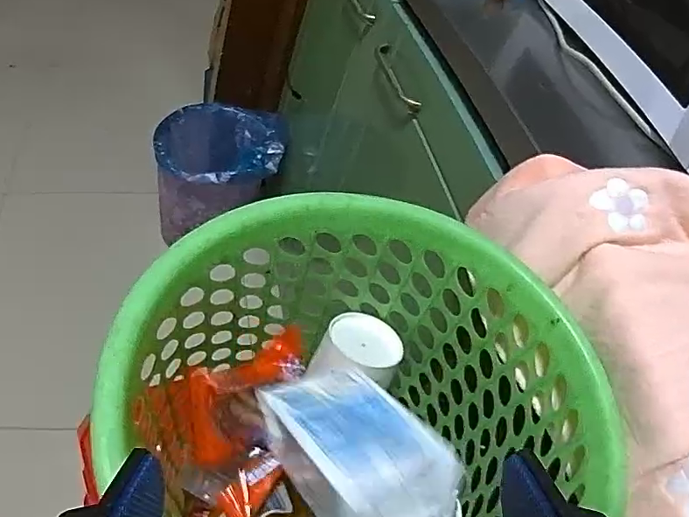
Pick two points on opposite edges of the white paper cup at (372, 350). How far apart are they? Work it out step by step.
Actual span ≈ 5.5 cm
Opposite edges: (320, 342), (403, 355)
Span in the image = √((403 - 320)² + (355 - 342)²) = 84 px
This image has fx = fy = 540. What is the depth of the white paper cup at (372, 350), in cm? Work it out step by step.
Depth = focal length × actual span / span in the image = 540 × 5.5 / 84 = 35.4 cm
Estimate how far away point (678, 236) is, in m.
0.328
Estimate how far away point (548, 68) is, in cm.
45.1
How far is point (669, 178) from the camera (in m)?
0.311
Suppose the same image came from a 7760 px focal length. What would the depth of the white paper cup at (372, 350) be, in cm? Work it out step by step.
Depth = focal length × actual span / span in the image = 7760 × 5.5 / 84 = 508.1 cm
